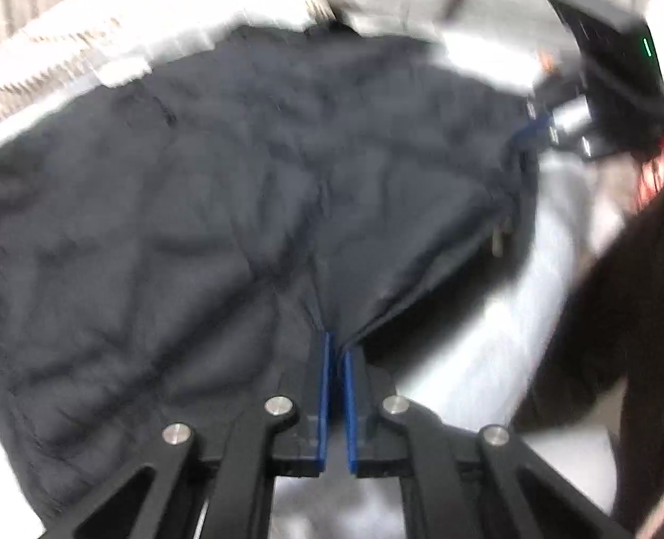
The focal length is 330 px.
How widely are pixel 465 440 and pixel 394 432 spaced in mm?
16

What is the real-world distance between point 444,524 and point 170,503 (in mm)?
48

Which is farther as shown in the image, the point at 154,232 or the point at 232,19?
the point at 232,19

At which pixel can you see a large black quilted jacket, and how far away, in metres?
(221, 180), 0.160 metres

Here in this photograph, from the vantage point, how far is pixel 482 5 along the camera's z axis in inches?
29.12

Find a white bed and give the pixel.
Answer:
[462,341]

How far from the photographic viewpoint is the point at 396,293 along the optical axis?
0.108 meters

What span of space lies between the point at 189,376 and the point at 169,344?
0.52 inches

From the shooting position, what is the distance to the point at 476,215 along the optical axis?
13.4 centimetres

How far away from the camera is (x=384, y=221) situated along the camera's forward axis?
13.8cm

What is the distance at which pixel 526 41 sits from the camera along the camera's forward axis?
2.383 feet

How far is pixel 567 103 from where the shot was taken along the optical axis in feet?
0.602

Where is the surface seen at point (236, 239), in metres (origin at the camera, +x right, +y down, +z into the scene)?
(-0.040, -0.012, 0.132)

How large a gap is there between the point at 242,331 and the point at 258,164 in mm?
101

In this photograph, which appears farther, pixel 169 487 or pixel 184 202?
pixel 184 202

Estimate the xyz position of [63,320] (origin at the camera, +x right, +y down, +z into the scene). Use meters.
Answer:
(-0.109, 0.021, 0.099)

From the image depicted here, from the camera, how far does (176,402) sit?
0.092 metres

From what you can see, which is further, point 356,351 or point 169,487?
point 356,351

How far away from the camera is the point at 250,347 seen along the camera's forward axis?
105 millimetres
